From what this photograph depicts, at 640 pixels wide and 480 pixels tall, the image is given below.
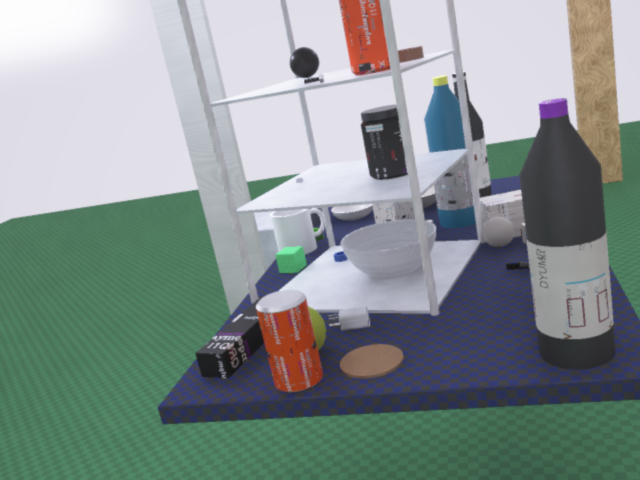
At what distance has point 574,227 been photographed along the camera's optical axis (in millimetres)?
718

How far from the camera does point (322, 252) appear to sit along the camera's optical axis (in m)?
1.401

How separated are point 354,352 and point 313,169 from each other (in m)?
0.508

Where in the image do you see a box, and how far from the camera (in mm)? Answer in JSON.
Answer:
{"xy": [231, 345], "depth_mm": 937}

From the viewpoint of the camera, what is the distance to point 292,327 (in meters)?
0.820

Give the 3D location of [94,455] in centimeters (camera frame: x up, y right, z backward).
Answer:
(-66.0, -69.1, -199.7)

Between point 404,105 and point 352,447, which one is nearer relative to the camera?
point 404,105

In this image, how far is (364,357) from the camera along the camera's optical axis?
89.7 centimetres

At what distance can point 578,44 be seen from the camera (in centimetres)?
346.9

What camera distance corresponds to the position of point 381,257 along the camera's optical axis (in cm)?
110.0

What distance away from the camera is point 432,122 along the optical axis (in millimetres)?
1325

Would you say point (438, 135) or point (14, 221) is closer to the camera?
point (438, 135)

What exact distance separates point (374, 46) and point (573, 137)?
342 mm

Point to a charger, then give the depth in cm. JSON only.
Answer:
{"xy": [351, 318], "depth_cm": 98.9}

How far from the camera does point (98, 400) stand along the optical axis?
92.38 inches

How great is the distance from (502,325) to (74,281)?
3.467 m

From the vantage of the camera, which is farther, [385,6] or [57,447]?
[57,447]

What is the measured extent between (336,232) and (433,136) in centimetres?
33.4

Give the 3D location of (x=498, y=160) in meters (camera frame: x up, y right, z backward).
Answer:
(0.579, 1.300, -4.749)
